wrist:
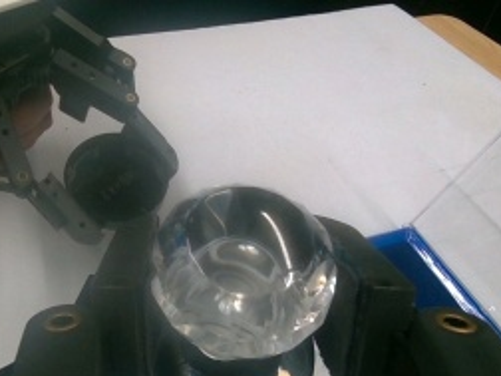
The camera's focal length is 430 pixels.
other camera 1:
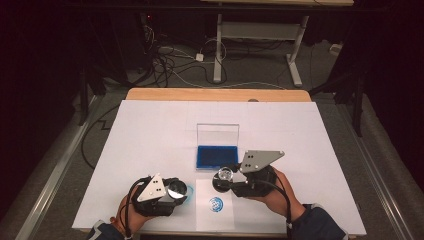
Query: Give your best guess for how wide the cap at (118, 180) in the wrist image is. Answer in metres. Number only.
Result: 0.049
